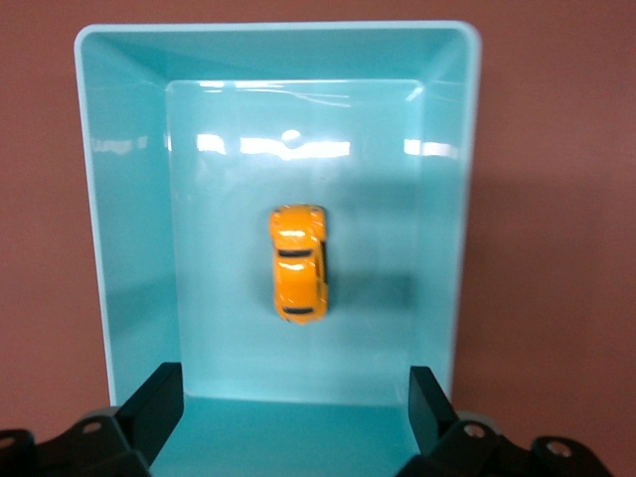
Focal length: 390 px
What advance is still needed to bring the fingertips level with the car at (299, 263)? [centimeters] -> The car at (299, 263): 15.3 cm.
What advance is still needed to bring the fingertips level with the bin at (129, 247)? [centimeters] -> The bin at (129, 247): 13.6 cm.
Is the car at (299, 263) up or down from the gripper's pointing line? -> It's up.
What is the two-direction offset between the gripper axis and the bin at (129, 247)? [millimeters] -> The gripper should go 138 mm to the left and 46 mm up.
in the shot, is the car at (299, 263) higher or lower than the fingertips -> The car at (299, 263) is higher in the shot.
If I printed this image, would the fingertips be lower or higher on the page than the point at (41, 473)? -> In the image, the fingertips appear higher than the point at (41, 473).
